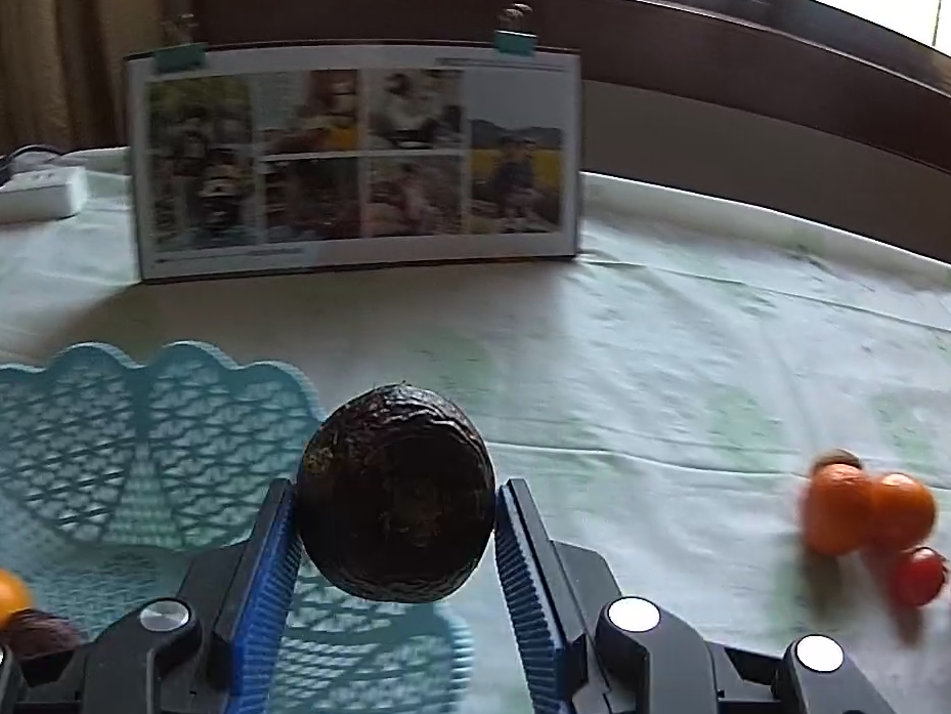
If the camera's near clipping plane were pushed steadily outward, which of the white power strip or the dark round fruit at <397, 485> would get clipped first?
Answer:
The dark round fruit.
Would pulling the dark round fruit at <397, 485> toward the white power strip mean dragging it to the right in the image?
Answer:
No.
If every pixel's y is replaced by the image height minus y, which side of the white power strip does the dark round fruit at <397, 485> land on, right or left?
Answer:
Right.
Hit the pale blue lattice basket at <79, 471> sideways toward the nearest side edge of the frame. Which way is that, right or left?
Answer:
Left.
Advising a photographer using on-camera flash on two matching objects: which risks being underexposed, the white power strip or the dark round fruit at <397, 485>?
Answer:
The white power strip.
